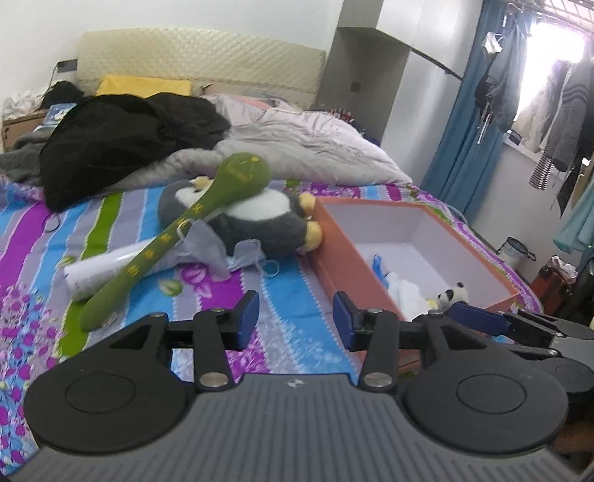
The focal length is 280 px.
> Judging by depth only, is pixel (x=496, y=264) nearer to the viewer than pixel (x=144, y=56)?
yes
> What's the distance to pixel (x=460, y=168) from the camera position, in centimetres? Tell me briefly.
I'd estimate 212.0 cm.
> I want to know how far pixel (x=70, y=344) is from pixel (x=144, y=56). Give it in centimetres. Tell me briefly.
It comes to 185.6 cm.
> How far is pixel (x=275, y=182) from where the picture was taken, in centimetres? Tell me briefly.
77.3 cm or so.
